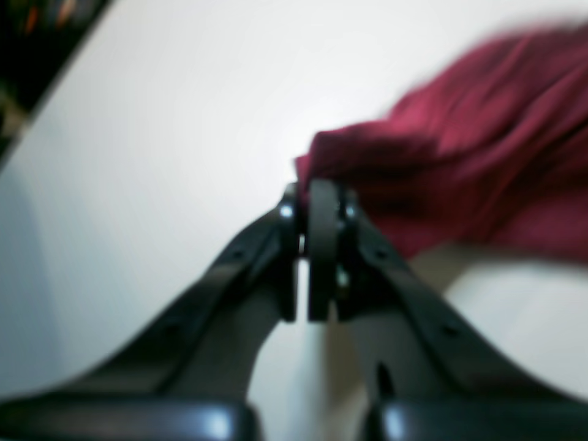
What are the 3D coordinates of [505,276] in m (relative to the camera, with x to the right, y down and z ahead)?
(0.130, 0.035, 0.198)

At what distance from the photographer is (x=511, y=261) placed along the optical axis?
7.86 inches

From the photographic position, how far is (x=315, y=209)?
103 millimetres

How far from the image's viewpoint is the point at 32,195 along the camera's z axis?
12.41 inches

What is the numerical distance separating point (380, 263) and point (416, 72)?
0.273 metres

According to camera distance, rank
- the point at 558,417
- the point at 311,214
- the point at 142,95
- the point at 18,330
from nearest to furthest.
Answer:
the point at 558,417 < the point at 311,214 < the point at 18,330 < the point at 142,95

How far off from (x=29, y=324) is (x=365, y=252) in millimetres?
281

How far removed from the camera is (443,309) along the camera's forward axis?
0.221 feet

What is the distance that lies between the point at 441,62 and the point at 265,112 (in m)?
0.167

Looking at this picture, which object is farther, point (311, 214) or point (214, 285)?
point (311, 214)

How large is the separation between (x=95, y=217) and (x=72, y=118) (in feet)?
0.448

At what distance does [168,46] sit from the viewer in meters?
0.384

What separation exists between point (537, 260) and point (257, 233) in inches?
7.45

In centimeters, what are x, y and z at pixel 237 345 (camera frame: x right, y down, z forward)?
(-1.3, 3.0, 7.9)

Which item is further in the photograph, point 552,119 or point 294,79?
point 294,79

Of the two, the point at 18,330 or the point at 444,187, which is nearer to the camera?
the point at 444,187

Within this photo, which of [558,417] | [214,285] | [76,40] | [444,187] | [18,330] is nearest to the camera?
[558,417]

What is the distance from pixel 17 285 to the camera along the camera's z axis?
0.894 feet

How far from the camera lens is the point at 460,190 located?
0.591 feet

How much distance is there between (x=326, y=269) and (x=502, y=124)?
0.156m

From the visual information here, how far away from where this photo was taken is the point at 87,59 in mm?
400

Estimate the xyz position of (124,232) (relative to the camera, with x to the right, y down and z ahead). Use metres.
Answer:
(-0.136, 0.010, 0.276)

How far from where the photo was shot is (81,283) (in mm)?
262
